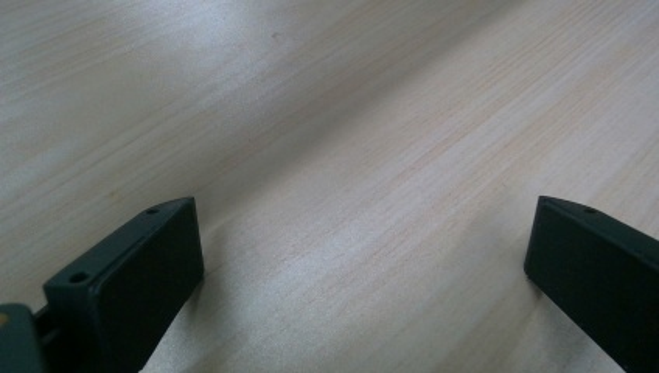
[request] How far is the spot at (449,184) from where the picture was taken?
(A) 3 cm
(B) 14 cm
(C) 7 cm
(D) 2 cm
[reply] B
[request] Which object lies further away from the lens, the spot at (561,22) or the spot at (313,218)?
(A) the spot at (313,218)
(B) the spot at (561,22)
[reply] B
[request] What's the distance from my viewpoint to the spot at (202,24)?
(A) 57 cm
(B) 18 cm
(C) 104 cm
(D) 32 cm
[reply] B
